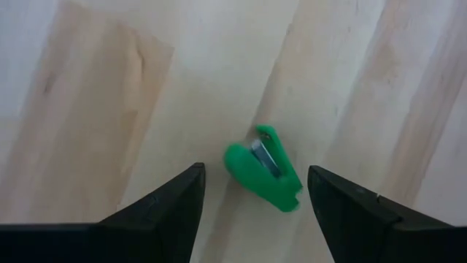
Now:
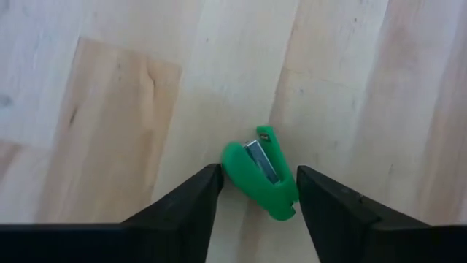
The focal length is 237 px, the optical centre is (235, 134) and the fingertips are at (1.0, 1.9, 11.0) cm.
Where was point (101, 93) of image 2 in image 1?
[82, 64]
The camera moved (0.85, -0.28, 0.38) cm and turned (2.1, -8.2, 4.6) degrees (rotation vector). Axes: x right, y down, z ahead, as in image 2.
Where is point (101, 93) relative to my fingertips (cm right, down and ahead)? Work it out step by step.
Same point in image 1: (82, 64)
Lens distortion: small
Without the rotation = (82, 64) rotated by (-2.1, 8.2, -4.6) degrees = (123, 88)
Disparity in x = 123 - 101 = 22 px
Pixels from centre = 123 - 235 = -112 px
Depth = (focal length × move right - pixels from centre × move ahead) / disparity = (237 × 0.85 - (-112) × 0.38) / 22 = (201.45 - (-42.56)) / 22 = 244.01 / 22 = 11.1 cm
Right of the camera = (x - centre x) × depth / focal length = (101 - 235) × 11.1 / 237 = -6.3 cm
Down from the camera = (y - centre y) × depth / focal length = (93 - 134) × 11.1 / 237 = -1.9 cm
From the fingertips = (right, down, depth) - fingertips = (-6.3, -1.9, 11.1) - (1.0, 1.9, 11.0) = (-7.3, -3.8, 0.1) cm
Would the fingertips close on that exact spot? no
